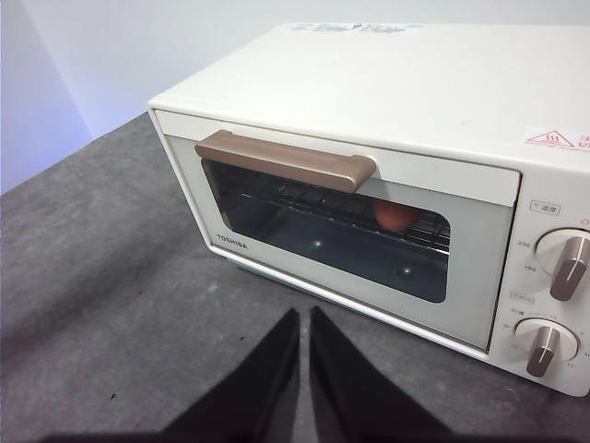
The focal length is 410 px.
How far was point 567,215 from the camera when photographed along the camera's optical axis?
21.1 cm

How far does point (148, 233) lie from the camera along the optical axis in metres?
0.555

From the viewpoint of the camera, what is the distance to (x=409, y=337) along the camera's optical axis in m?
0.372

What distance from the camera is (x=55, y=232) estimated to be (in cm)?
59.0

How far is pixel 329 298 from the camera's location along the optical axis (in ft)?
1.292

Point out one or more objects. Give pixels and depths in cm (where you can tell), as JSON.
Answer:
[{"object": "beige handle", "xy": [286, 161], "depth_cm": 27.2}, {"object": "egg", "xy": [395, 214]}, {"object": "oven", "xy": [395, 101], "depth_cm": 28.2}]

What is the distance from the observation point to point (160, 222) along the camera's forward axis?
0.568m

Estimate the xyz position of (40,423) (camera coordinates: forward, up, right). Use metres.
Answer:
(0.362, -0.177, -0.229)

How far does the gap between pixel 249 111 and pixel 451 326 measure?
22.5 cm

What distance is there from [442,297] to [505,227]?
0.090 meters

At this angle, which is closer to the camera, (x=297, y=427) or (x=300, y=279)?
(x=297, y=427)

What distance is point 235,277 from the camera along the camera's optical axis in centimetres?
46.4

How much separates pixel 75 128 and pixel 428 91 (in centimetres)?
100.0

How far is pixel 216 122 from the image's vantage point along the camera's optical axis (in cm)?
32.5

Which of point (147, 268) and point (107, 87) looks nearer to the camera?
point (147, 268)

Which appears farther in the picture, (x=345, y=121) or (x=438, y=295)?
(x=438, y=295)

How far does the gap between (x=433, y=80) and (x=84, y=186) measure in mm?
590

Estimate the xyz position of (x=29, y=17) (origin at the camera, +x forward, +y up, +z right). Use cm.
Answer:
(89.4, 43.7, -59.0)
